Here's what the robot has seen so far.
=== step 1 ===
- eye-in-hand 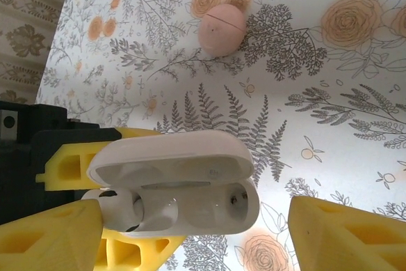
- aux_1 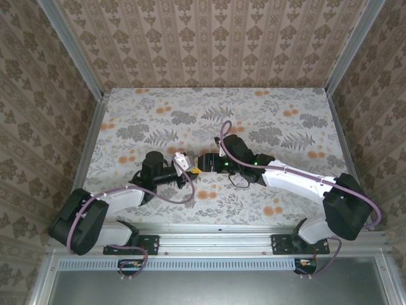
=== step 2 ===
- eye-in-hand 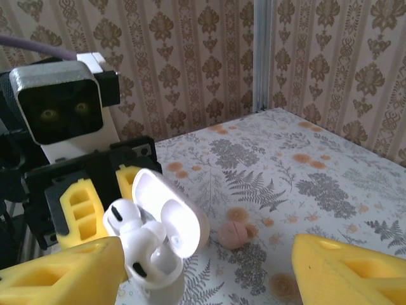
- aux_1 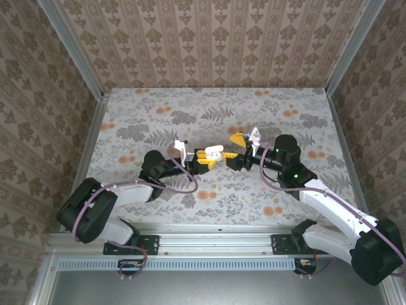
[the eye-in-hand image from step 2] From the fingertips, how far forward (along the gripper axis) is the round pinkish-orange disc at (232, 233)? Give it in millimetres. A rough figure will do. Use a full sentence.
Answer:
Only counting the approach direction, the round pinkish-orange disc at (232, 233) is forward of the fingertip plane by 234 mm.
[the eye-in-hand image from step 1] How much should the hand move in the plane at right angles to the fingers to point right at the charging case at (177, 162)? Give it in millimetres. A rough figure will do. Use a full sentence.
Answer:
To aim the arm at the charging case at (177, 162), jog it 6 mm left and 17 mm up.
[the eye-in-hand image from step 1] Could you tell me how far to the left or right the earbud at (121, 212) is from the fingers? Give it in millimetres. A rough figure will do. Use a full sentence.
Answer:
The side-to-side move that centers the gripper on the earbud at (121, 212) is 27 mm left.
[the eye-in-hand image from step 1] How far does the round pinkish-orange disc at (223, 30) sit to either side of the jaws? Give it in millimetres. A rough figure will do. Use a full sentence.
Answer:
Measured left/right from the fingertips, the round pinkish-orange disc at (223, 30) sits 28 mm right.
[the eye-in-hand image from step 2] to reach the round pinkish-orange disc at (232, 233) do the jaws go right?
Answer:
Yes.
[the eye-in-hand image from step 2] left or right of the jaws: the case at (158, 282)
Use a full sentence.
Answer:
To reach the case at (158, 282), the hand has to go left.
